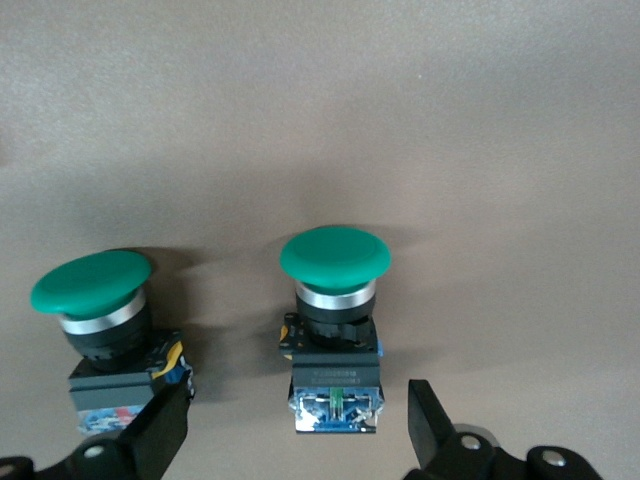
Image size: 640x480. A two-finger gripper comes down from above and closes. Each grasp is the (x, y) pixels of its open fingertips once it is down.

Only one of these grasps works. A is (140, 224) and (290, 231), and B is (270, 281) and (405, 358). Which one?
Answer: B

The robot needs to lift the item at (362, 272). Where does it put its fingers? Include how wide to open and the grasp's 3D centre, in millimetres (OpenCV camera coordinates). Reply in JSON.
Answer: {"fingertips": [[255, 320], [399, 320]], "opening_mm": 59, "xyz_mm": [2, 31, 158]}

